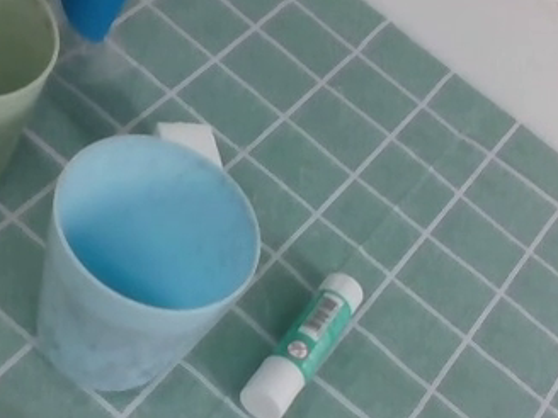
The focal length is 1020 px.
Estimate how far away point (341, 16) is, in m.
0.60
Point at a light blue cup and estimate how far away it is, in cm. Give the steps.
Position in the image: (155, 230)
Endpoints: (130, 388), (169, 143)
Span in the image = √((169 − 130)² + (388 − 143)²) = 248 px
Physical span ≈ 9.9 cm
Distance from the camera = focal length × physical span ÷ span in the image = 1020 × 9.9 ÷ 248 = 40.7 cm
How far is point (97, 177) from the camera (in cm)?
38.6
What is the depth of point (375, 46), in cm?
59.4
